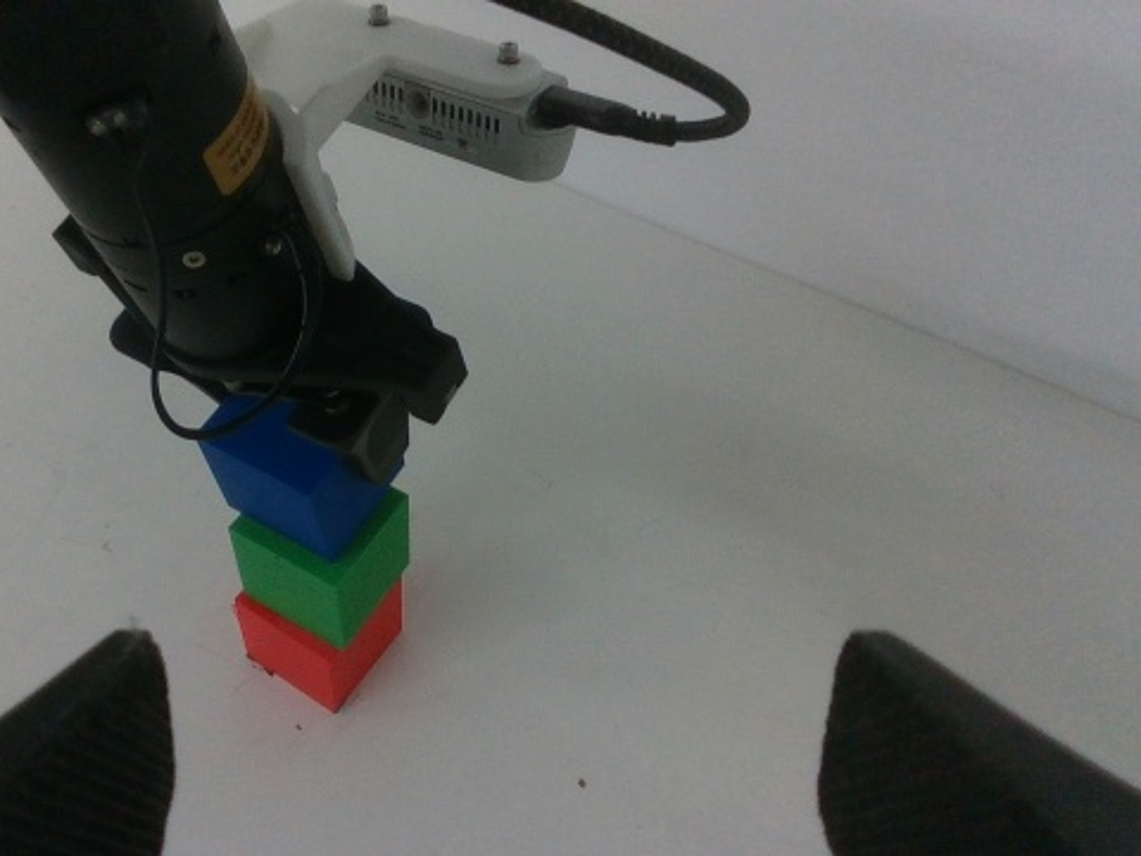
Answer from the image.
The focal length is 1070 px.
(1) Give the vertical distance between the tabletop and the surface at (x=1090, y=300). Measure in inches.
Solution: 2.7 inches
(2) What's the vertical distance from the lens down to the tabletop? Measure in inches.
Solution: 17.1 inches
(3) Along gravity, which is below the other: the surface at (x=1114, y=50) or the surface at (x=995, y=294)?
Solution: the surface at (x=995, y=294)
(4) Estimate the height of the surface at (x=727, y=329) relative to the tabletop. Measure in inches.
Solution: 0.0 inches
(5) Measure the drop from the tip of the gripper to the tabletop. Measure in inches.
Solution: 12.7 inches
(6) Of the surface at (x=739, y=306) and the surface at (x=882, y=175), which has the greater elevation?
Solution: the surface at (x=882, y=175)
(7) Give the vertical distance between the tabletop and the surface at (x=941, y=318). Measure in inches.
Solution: 0.9 inches
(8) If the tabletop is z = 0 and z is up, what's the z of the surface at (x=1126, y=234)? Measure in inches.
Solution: 4.4 inches
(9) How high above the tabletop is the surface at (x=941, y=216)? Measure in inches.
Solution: 3.3 inches
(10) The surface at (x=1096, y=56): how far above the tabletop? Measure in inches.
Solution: 7.4 inches
